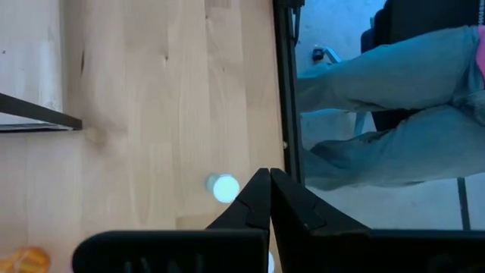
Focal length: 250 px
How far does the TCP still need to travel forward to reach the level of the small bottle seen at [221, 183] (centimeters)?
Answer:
About 11.6 centimeters
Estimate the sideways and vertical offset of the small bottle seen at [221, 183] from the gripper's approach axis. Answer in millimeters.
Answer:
Left by 33 millimeters; down by 68 millimeters
